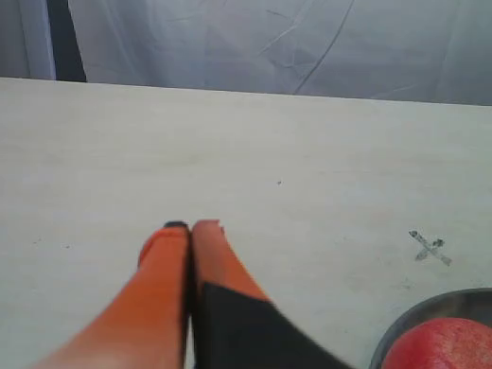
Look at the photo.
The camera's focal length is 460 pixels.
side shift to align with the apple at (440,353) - right: 5.5 inches
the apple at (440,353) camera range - 10.3 inches
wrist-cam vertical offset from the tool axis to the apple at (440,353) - down: 5.3 inches
